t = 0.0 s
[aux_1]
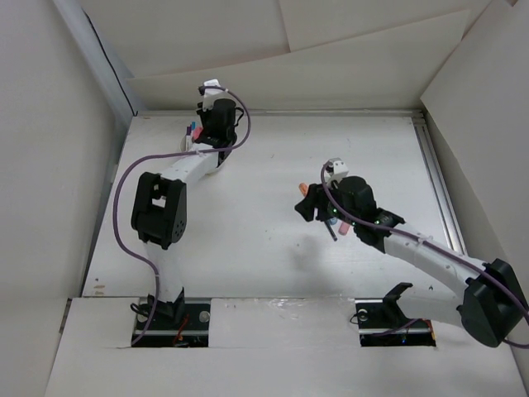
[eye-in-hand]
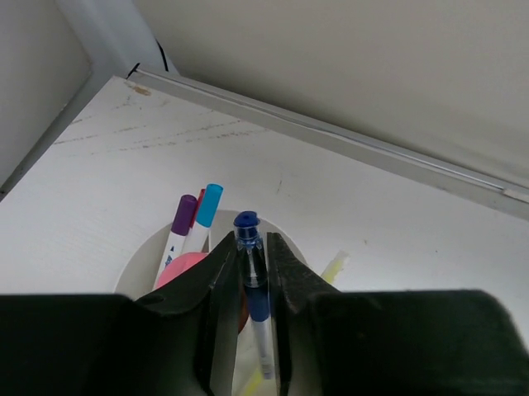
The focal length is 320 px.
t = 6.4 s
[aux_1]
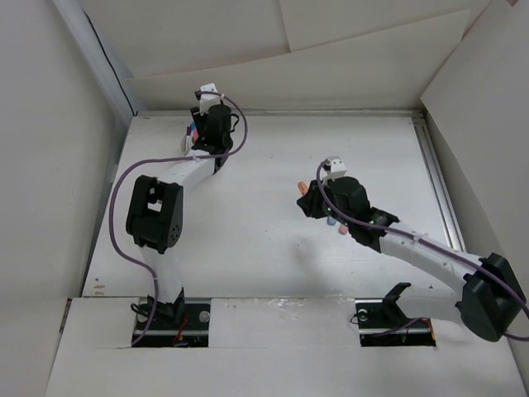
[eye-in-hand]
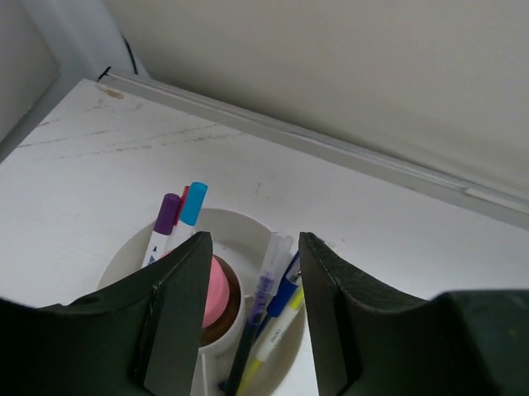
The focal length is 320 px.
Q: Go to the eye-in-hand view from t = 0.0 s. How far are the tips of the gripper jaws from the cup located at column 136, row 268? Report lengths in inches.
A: Approximately 5.5 inches.
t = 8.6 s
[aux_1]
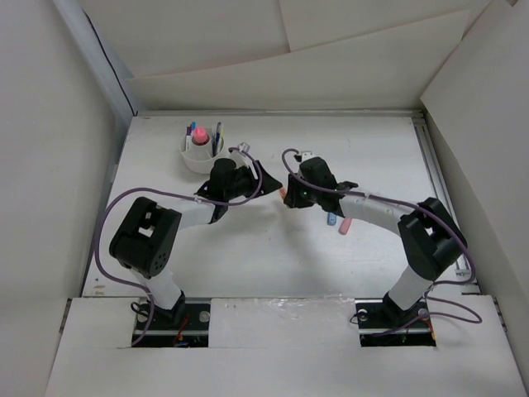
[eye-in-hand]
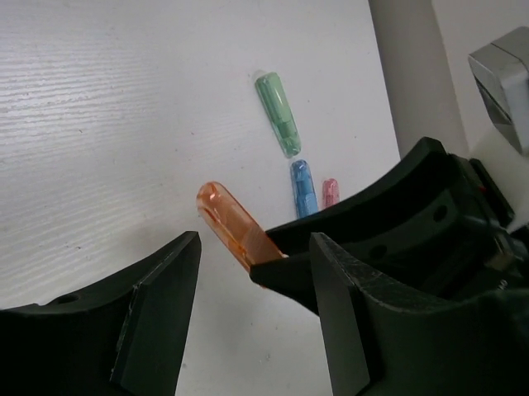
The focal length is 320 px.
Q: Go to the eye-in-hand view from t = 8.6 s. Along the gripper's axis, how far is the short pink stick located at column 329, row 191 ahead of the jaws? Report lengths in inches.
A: Approximately 6.7 inches.
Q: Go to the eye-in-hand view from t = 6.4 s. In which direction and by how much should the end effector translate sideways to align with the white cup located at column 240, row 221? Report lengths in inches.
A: Left: 0.6 inches.
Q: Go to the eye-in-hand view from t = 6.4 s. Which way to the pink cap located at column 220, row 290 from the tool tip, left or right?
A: Left.
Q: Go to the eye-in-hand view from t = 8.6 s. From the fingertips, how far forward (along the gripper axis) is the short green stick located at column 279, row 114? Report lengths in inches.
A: Approximately 7.3 inches.
